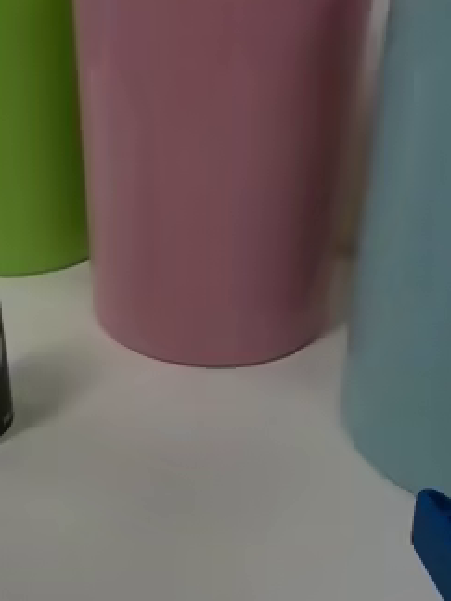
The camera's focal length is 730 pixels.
Which one's further back, the surface at <333, 485> or the surface at <173, 306>?
[1] the surface at <333, 485>
[2] the surface at <173, 306>
2

How far is the surface at <232, 138> from where the picture was taken?
[1] 810 mm
[2] 355 mm
[3] 235 mm
[4] 536 mm
2

Under 400 mm from the camera, the surface at <193, 587>?
[1] Yes
[2] No
1

Compute the norm of the vector from the surface at <314, 175> to the surface at <193, 587>.
[1] 60 mm
[2] 210 mm
[3] 393 mm
[4] 113 mm
2

What's the range from the camera to the surface at <49, 186>?
[1] 229 mm
[2] 109 mm
[3] 481 mm
[4] 52 mm
3

What's the camera's distance to the surface at <314, 175>?
[1] 384 mm
[2] 763 mm
[3] 193 mm
[4] 1517 mm
1

Tell me how far into the scene the surface at <86, 349> sits, measured from the camera.
[1] 796 mm
[2] 1474 mm
[3] 429 mm
3

